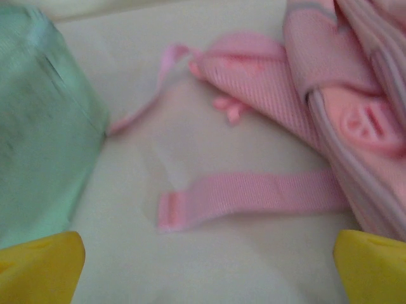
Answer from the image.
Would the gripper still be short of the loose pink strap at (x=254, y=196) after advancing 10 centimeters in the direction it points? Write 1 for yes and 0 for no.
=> 0
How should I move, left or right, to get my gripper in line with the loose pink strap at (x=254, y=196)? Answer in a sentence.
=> In the photo, the loose pink strap at (x=254, y=196) is found to the right of the gripper.
